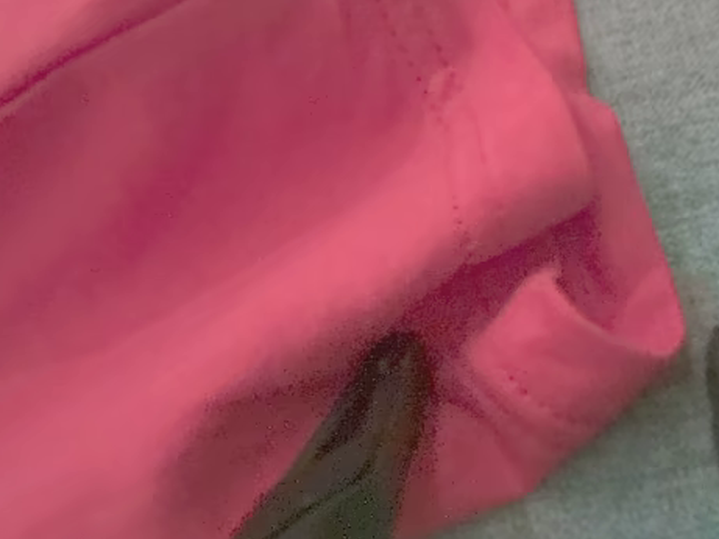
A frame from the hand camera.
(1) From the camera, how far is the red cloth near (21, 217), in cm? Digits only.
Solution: 11.9
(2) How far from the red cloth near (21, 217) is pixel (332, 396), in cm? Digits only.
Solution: 5.1
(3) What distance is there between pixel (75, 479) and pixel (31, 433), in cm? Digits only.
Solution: 1.7
